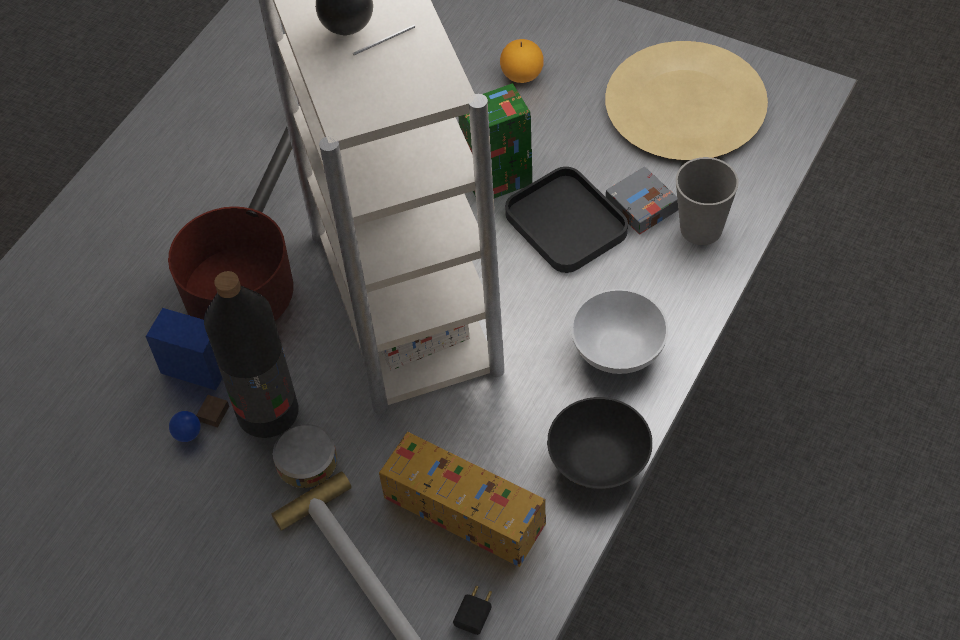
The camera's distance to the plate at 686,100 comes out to 7.9 ft.
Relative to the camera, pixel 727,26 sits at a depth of 12.0 ft.
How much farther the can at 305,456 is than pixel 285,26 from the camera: 0.9 ft.
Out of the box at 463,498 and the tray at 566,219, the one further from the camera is the tray.
